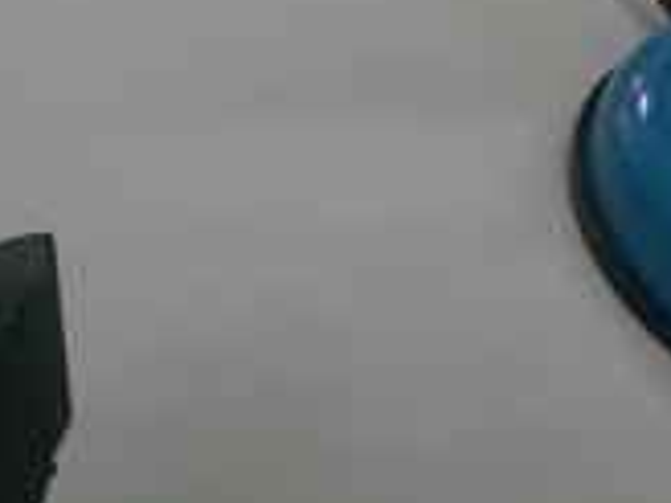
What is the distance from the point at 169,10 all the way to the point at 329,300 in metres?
0.108

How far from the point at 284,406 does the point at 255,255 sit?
3.8 cm

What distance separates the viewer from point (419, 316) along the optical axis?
0.193 m

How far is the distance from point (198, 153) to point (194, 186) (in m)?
0.011

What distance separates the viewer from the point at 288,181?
214 millimetres

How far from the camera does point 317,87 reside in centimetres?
23.8

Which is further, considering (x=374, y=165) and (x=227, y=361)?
(x=374, y=165)

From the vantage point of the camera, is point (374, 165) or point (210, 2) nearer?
point (374, 165)

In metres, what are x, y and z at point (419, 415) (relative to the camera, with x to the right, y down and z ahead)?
(0.017, 0.033, 0.177)

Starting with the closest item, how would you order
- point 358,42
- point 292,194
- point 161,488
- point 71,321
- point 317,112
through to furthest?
point 161,488 → point 71,321 → point 292,194 → point 317,112 → point 358,42

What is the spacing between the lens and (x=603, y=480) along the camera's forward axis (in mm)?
174

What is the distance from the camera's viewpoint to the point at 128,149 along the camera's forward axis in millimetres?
212

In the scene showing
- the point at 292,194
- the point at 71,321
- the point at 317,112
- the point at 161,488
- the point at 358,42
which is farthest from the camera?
the point at 358,42

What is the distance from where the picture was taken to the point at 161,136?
216 mm

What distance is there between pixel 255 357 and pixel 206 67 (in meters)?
0.092

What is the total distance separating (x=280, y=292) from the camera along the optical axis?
7.52 inches

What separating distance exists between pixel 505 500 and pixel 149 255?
8.9 cm

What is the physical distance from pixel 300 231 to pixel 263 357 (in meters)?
0.036

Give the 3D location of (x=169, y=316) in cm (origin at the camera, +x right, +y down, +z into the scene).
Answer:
(-3.4, 1.4, 18.3)

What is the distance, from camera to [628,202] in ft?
0.677

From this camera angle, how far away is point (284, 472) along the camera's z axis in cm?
16.4

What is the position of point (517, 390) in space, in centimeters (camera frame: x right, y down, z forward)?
(3.8, 2.9, 18.5)

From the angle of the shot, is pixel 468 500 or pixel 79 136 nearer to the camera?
pixel 468 500
